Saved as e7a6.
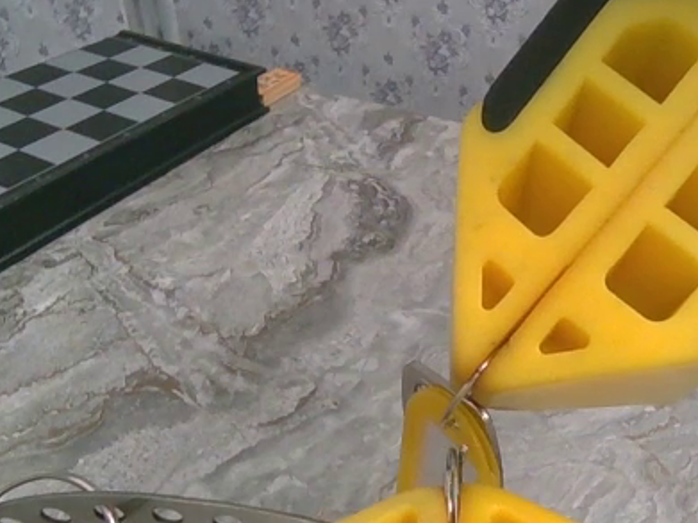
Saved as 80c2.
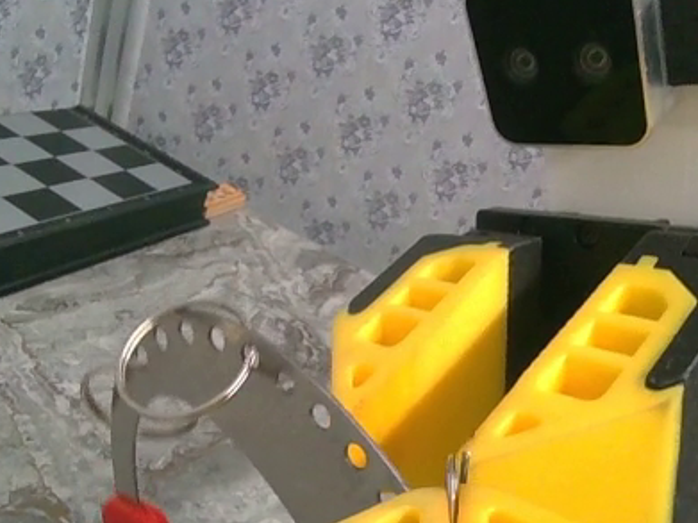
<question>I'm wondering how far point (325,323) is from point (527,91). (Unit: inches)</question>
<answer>18.2in</answer>
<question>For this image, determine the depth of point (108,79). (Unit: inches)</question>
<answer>33.6in</answer>
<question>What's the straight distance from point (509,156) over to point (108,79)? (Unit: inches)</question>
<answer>18.8in</answer>
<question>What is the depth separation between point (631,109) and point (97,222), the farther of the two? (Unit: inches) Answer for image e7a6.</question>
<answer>17.7in</answer>
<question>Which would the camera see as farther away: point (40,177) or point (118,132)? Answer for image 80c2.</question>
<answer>point (118,132)</answer>
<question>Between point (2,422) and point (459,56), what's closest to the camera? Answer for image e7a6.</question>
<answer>point (2,422)</answer>
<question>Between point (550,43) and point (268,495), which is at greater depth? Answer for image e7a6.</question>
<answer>point (268,495)</answer>
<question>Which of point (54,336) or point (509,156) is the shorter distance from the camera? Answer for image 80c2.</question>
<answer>point (54,336)</answer>
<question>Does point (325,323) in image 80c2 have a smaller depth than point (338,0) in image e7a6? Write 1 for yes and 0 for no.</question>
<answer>1</answer>
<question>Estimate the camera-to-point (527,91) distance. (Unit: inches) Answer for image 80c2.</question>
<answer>6.4in</answer>
